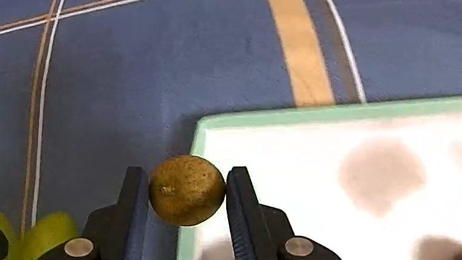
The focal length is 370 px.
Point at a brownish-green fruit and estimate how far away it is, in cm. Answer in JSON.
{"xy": [186, 190], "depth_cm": 11.6}
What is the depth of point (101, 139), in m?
0.26
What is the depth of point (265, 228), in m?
0.09
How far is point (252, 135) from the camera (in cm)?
22.5
